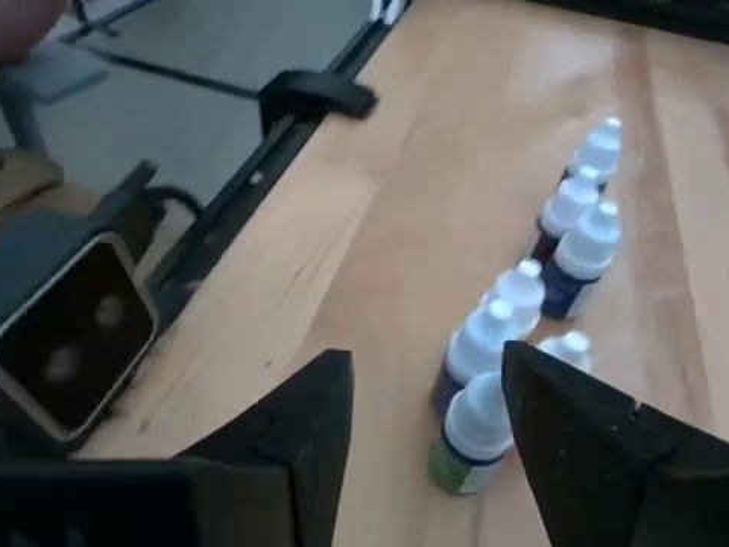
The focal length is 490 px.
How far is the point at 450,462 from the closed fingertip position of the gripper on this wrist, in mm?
35

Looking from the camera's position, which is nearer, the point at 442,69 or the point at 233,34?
the point at 442,69

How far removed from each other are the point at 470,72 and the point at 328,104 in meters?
0.105

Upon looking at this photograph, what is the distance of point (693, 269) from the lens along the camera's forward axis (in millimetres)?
206

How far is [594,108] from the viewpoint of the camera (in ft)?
0.965

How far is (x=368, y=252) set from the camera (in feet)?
0.651

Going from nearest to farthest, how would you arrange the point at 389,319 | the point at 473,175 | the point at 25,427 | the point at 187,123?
the point at 25,427 → the point at 389,319 → the point at 473,175 → the point at 187,123

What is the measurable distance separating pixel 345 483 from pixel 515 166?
177 mm

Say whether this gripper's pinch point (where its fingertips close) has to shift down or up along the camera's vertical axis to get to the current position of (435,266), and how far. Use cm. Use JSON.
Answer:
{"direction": "up", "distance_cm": 2.2}

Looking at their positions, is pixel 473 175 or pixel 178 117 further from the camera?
pixel 178 117

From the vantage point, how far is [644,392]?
6.45 inches

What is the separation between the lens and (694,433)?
0.061 metres

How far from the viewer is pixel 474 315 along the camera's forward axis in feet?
0.418

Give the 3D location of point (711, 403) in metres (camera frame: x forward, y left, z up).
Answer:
(0.163, -0.119, -0.045)

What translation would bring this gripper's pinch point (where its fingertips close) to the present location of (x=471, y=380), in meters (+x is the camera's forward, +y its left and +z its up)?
(0.011, -0.012, -0.007)

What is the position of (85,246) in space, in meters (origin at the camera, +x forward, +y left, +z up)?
(0.122, 0.068, 0.006)

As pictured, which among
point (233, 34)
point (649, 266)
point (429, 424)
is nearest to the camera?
point (429, 424)

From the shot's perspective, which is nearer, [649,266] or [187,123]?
[649,266]

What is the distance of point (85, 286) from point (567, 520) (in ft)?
0.386

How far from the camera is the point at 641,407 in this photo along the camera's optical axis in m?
0.070

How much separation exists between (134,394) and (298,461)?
10.9 centimetres

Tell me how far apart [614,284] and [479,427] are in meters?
0.117

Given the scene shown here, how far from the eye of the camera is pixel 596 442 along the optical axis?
0.065m

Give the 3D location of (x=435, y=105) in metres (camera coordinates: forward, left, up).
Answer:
(0.280, -0.041, 0.096)

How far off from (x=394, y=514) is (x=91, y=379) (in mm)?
89

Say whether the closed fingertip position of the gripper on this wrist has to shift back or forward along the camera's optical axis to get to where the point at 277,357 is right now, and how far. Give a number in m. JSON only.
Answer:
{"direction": "forward", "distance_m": 0.055}

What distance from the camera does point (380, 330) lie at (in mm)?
173
